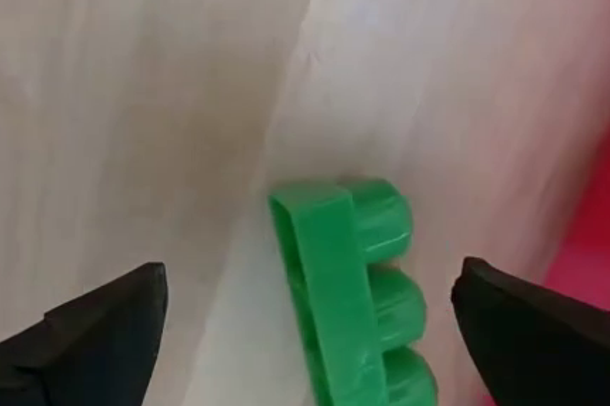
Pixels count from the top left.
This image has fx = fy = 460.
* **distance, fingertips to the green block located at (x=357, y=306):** 3.0 cm.
